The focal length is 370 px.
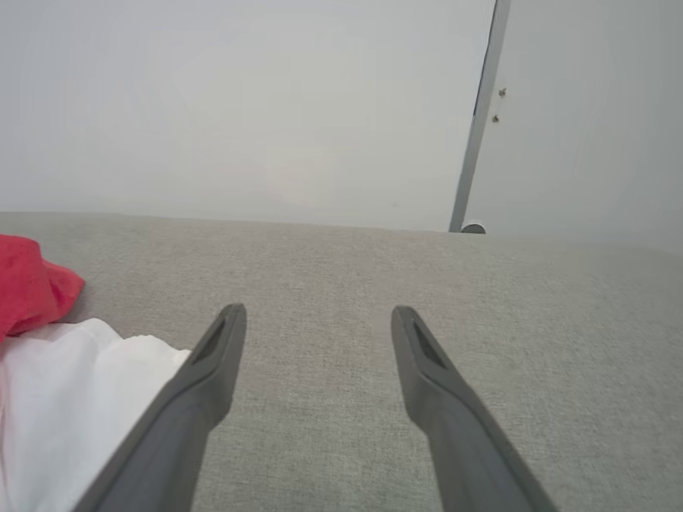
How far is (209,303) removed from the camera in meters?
0.27

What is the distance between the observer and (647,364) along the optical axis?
0.24 m

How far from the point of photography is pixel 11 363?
0.620ft

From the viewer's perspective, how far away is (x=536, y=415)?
0.667 ft

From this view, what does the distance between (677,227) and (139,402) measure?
85.4 cm

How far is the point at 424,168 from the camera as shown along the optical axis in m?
0.59

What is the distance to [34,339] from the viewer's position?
20.8cm

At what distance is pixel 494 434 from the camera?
0.07m

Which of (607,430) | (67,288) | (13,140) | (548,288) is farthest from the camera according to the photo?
(13,140)

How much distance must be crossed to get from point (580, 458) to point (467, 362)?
73 millimetres

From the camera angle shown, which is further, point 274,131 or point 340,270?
point 274,131

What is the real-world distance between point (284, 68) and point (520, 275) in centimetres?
41.8

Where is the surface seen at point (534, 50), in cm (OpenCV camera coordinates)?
(27.5, -29.4, 56.0)

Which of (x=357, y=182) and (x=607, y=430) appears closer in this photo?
(x=607, y=430)

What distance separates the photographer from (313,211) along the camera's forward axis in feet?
2.09

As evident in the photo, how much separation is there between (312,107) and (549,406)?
48.8 centimetres

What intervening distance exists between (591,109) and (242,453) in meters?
0.68

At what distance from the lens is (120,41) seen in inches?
20.53

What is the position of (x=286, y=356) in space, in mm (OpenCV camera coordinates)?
(-35, 64, 228)

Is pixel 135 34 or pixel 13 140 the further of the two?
pixel 13 140

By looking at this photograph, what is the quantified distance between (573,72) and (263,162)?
0.48m

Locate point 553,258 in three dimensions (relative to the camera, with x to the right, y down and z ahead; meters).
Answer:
(0.199, 0.003, 0.362)

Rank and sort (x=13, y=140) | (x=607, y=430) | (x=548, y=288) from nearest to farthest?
1. (x=607, y=430)
2. (x=548, y=288)
3. (x=13, y=140)
